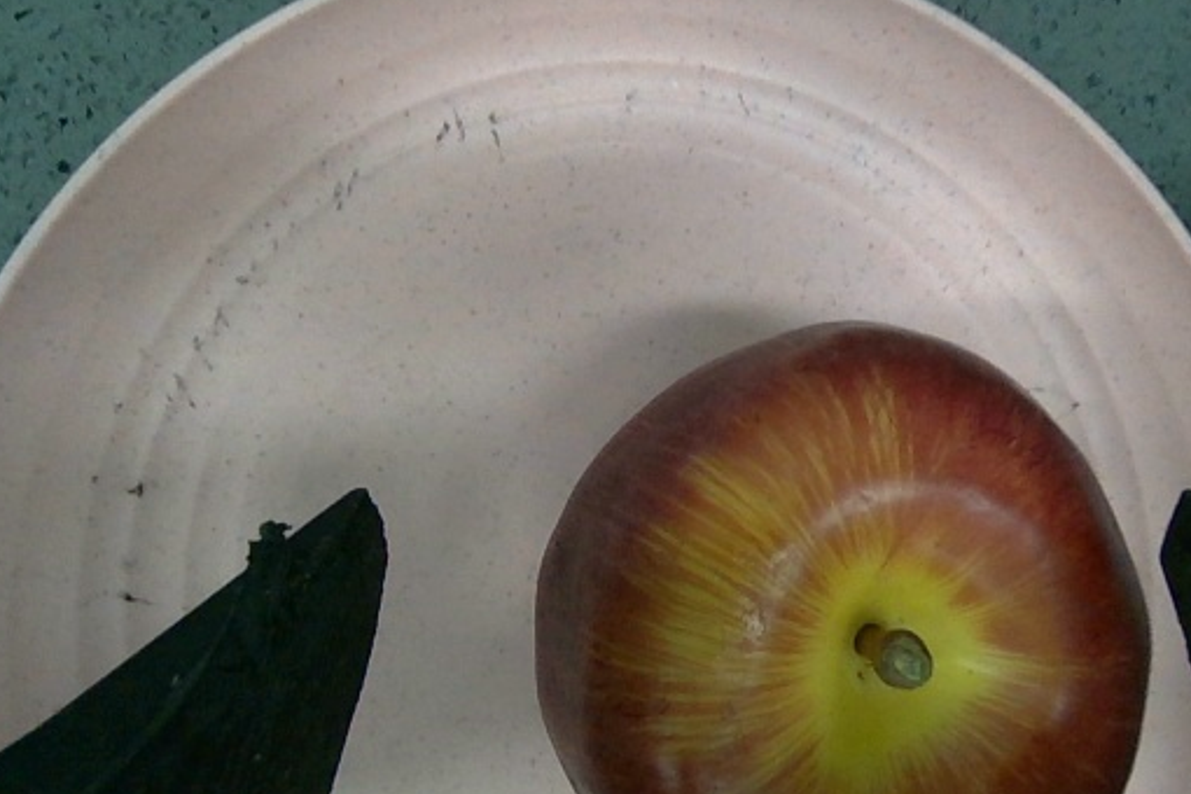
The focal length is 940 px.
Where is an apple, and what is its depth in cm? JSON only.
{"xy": [846, 622], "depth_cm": 10.0}
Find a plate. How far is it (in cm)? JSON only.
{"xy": [507, 178], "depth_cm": 17.9}
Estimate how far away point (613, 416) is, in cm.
17.4
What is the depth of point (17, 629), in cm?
14.3
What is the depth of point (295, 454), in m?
0.16
